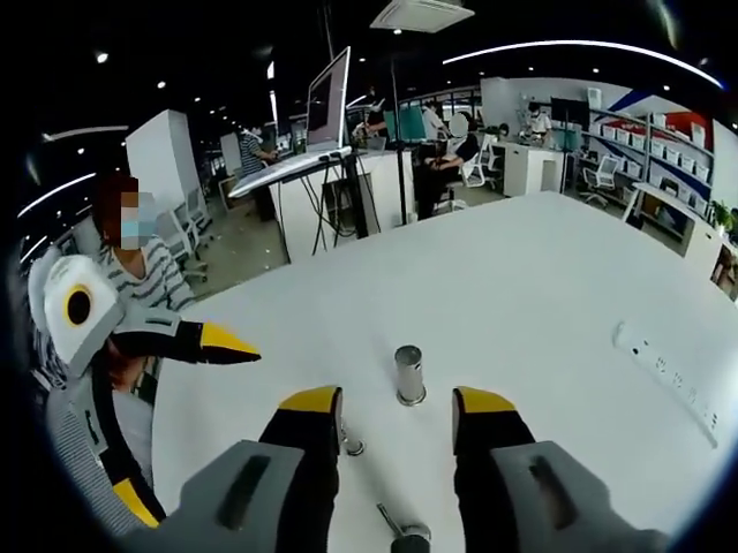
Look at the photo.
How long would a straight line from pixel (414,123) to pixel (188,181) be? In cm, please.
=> approx. 327.2 cm
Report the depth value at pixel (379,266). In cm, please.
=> approx. 39.2 cm
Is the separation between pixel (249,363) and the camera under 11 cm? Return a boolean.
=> false
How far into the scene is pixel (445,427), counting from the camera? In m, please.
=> approx. 0.174 m
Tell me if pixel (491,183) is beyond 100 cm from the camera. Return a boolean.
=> true
